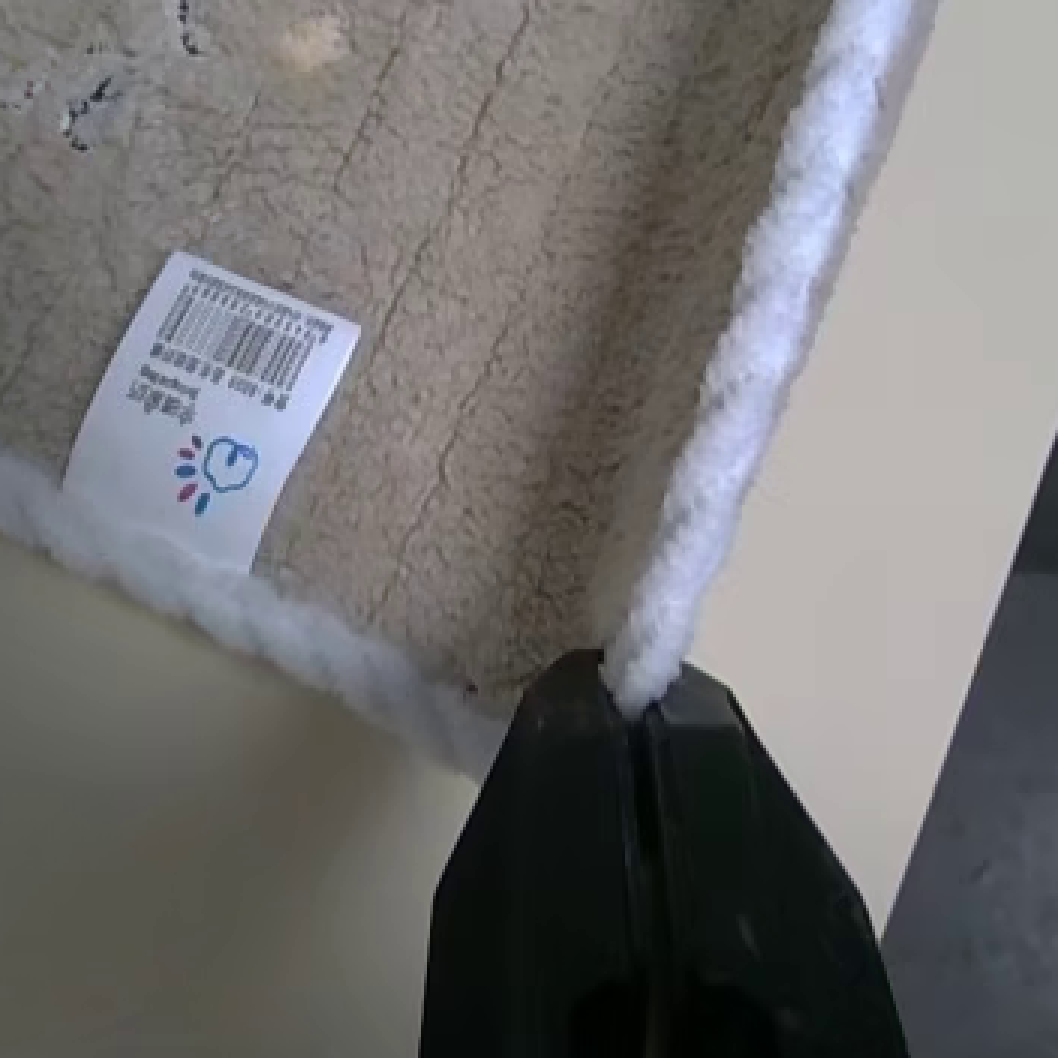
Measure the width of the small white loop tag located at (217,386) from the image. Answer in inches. roughly 1.0in
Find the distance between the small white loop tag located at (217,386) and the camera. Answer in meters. roughly 0.145m
